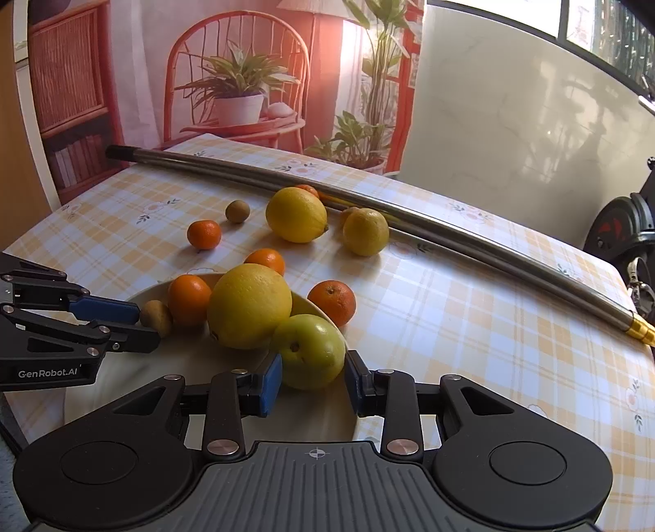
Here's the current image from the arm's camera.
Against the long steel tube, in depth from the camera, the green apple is closer.
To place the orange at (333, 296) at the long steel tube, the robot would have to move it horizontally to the right in the image.
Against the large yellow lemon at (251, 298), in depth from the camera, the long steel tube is farther.
